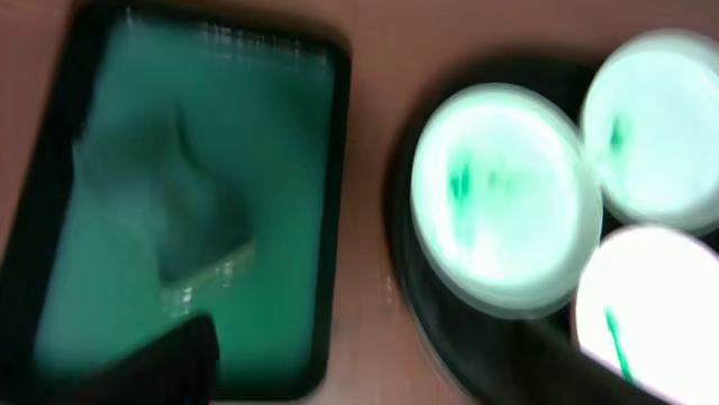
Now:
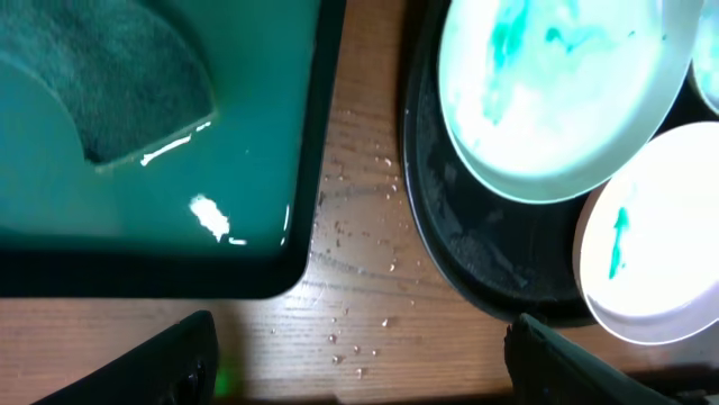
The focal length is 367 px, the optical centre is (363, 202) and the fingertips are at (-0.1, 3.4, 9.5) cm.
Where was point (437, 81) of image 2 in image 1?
[415, 216]
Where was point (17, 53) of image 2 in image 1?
[132, 218]
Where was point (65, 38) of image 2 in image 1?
[165, 203]
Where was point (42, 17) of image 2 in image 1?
[153, 195]
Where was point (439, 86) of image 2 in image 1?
[418, 219]
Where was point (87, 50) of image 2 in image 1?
[177, 209]
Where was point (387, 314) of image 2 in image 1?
out of view
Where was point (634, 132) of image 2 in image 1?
[583, 244]
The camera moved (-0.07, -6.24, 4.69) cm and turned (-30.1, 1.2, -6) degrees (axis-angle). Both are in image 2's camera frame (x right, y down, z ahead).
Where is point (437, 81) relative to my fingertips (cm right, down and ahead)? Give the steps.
Match in image 1: (415, 216)
Lens distortion: small
Corrected for the turn = (415, 216) rotated by (30.1, -1.2, 6) degrees = (422, 14)
Parallax in y = 14 - 81 = -67 px
Pixels from centre = 14 - 202 = -188 px
Depth = (focal length * move down - pixels from centre * move ahead) / parallax = (367 * (-6.24) - (-188) * 4.69) / (-67) = (-2290.08 - (-881.72)) / (-67) = -1408.36 / (-67) = 21.0 cm
Right of the camera = (x - centre x) * depth / focal length = (437 - 363) * 21.0 / 367 = 4.2 cm
Down from the camera = (y - centre y) * depth / focal length = (81 - 202) * 21.0 / 367 = -6.9 cm
From the fingertips = (right, down, depth) - fingertips = (4.2, -6.9, 21.0) - (-0.1, 3.4, 9.5) = (4.3, -10.3, 11.5) cm
If I closed now, would that point be between the fingertips? no
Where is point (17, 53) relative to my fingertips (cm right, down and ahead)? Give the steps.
Match in image 1: (132, 218)
Lens distortion: small
Corrected for the turn = (132, 218) rotated by (30.1, -1.2, 6) degrees = (96, -22)
Parallax in x = 96 - 17 = 79 px
Pixels from centre = 96 - 363 = -267 px
Depth = (focal length * move right - pixels from centre * move ahead) / parallax = (367 * (-0.07) - (-267) * 4.69) / 79 = (-25.69 - (-1252.23)) / 79 = 1226.54 / 79 = 15.5 cm
Right of the camera ~ -14.8 cm
Down from the camera ~ -6.3 cm
From the fingertips = (right, down, depth) - fingertips = (-14.8, -6.3, 15.5) - (-0.1, 3.4, 9.5) = (-14.7, -9.7, 6.0) cm
If I closed now, would that point be between the fingertips? no
